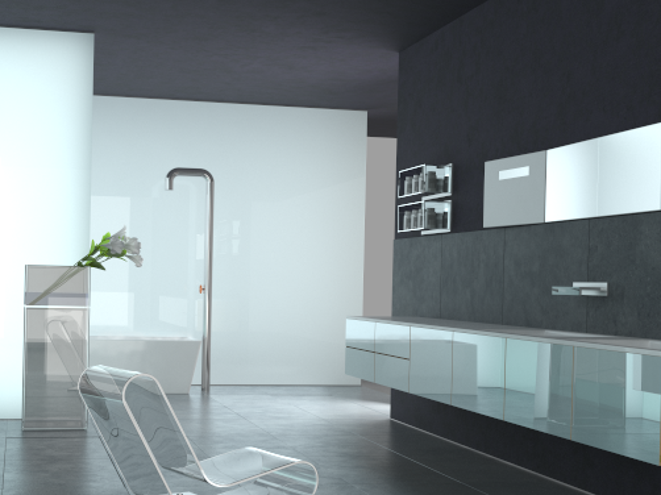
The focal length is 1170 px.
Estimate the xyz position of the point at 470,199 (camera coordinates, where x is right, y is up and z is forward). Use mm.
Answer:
(1206, 411, 10154)

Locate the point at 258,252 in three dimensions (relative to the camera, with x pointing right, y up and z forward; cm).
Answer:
(-97, -6, 1567)

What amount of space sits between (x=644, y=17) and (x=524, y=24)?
182 cm

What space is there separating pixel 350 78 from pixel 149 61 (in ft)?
7.83

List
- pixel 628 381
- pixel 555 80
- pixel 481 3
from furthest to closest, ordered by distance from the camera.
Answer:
pixel 481 3, pixel 555 80, pixel 628 381

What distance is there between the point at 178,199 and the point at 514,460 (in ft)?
24.8

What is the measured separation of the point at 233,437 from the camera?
10.2m

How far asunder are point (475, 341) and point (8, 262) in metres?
5.18

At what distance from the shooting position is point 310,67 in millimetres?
13097

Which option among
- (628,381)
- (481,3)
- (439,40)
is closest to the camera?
(628,381)

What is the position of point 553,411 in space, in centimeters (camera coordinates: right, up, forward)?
(130, -95, 681)

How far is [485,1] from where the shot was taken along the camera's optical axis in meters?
10.0

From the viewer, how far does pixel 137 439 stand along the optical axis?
20.5ft

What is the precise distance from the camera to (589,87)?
8.14 m

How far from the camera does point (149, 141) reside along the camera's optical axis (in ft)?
50.3

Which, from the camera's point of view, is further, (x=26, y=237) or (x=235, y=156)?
(x=235, y=156)

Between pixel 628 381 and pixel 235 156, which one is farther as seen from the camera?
pixel 235 156

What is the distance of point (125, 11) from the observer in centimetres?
1052

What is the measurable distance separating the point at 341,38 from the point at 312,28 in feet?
1.73

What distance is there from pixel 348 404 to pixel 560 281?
544 cm

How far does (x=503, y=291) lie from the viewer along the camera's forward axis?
369 inches

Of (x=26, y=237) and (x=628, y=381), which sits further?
(x=26, y=237)

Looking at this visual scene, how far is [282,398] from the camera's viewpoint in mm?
13988
